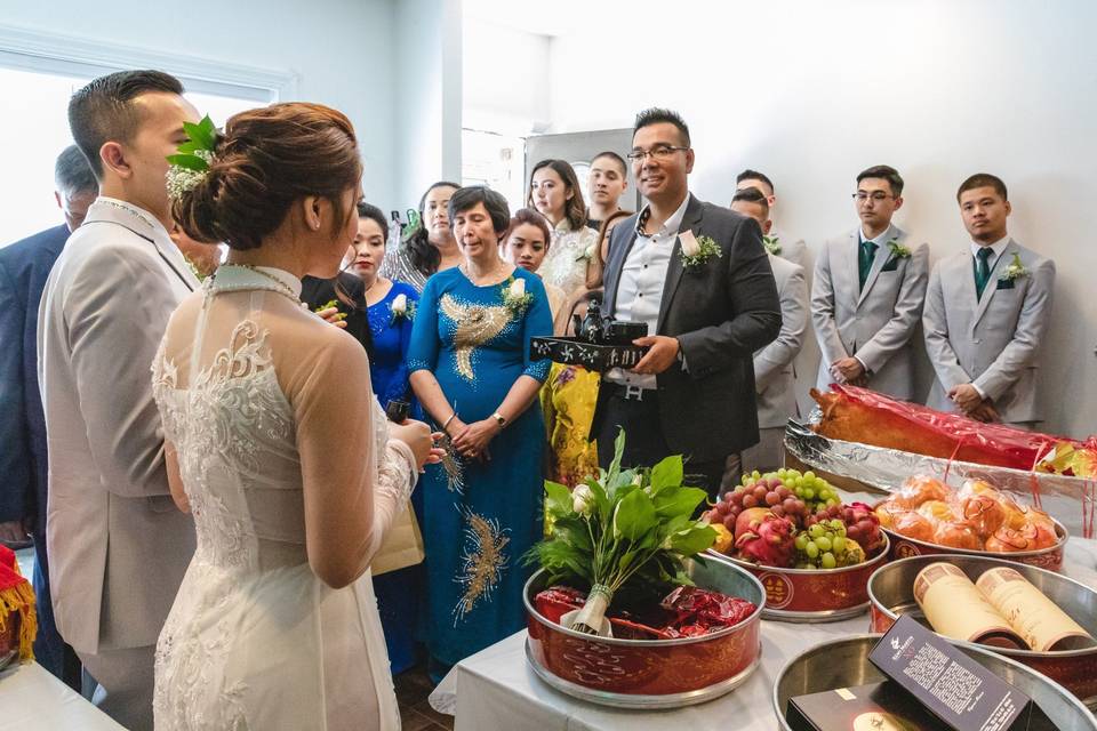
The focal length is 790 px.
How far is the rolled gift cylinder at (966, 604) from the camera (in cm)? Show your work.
Endpoints: (933, 562), (1006, 647)
True size ≈ 16.3 cm
Apparent size = √((1006 − 933)² + (647 − 562)²) = 112 px
Distance from the camera = focal length × true size ÷ apparent size = 790 × 16.3 ÷ 112 = 115.0 cm
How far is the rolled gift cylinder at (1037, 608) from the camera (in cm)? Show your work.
Endpoints: (985, 571), (1072, 649)
True size ≈ 16.6 cm
Apparent size = √((1072 − 985)² + (649 − 571)²) = 117 px
Distance from the camera = focal length × true size ÷ apparent size = 790 × 16.6 ÷ 117 = 112.1 cm
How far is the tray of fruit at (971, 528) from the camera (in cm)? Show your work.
Endpoints: (875, 512), (1065, 529)
True size ≈ 35.2 cm
Apparent size = √((1065 − 875)² + (529 − 512)²) = 191 px
Distance from the camera = focal length × true size ÷ apparent size = 790 × 35.2 ÷ 191 = 145.6 cm
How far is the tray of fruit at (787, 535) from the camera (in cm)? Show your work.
Endpoints: (712, 546), (889, 546)
True size ≈ 30.1 cm
Apparent size = 889 − 712 = 177 px
Distance from the camera = focal length × true size ÷ apparent size = 790 × 30.1 ÷ 177 = 134.3 cm
